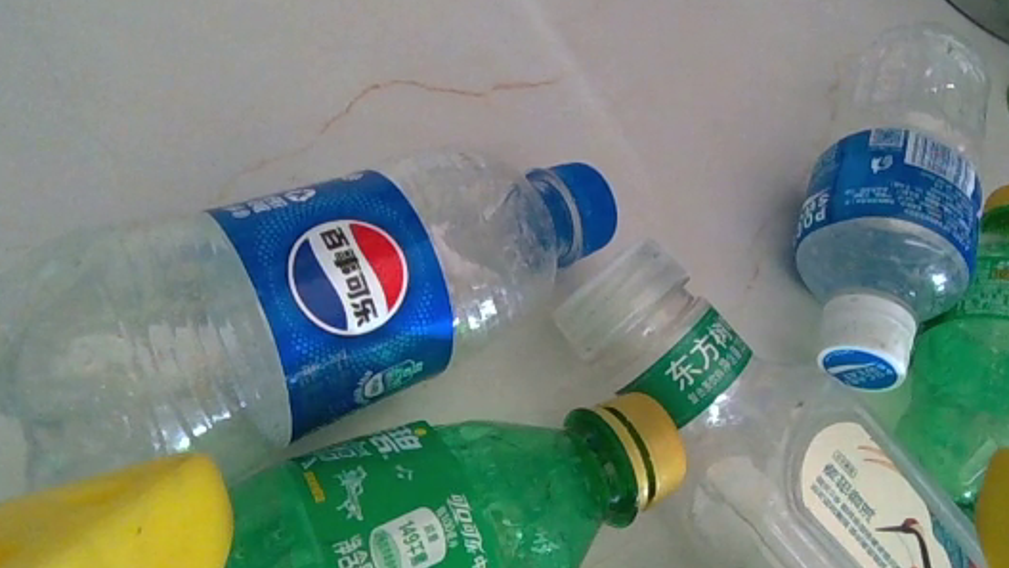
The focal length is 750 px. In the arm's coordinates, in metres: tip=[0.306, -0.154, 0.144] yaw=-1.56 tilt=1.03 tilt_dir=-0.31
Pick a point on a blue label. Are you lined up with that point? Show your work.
Blue label: pixel (339, 255)
Where the gripper would land if it went straight down: (438, 540)
Gap right in the picture ≈ -0.026 m
Gap up in the picture ≈ 0.058 m
Picture right, in the arm's axes = (cos(yaw), sin(yaw)) = (cos(-1.56), sin(-1.56)) = (0.011, -1.000)
Picture up, in the arm's axes = (-sin(yaw), cos(yaw)) = (1.000, 0.011)
Move = gap right × picture right + gap up × picture up = -0.026 × (0.011, -1.000) + 0.058 × (1.000, 0.011) = (0.058, 0.027) m
Goal = tip + move = (0.306, -0.154) + (0.058, 0.027) = (0.364, -0.127) m
Length of the move = √(0.058² + 0.027²) = 0.064 m
Lined up (within 0.02 m)? 0.064 ≥ 0.02, so no
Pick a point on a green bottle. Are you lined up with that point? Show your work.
Green bottle: pixel (1004, 366)
Where the gripper would land if it went straight down: (438, 540)
Gap right in the picture ≈ 0.199 m
Gap up in the picture ≈ 0.063 m
Picture right, in the arm's axes = (cos(yaw), sin(yaw)) = (cos(-1.56), sin(-1.56)) = (0.011, -1.000)
Picture up, in the arm's axes = (-sin(yaw), cos(yaw)) = (1.000, 0.011)
Move = gap right × picture right + gap up × picture up = 0.199 × (0.011, -1.000) + 0.063 × (1.000, 0.011) = (0.065, -0.198) m
Goal = tip + move = (0.306, -0.154) + (0.065, -0.198) = (0.371, -0.352) m
Length of the move = √(0.065² + (-0.198)²) = 0.208 m
Lined up (within 0.02 m)? 0.208 ≥ 0.02, so no
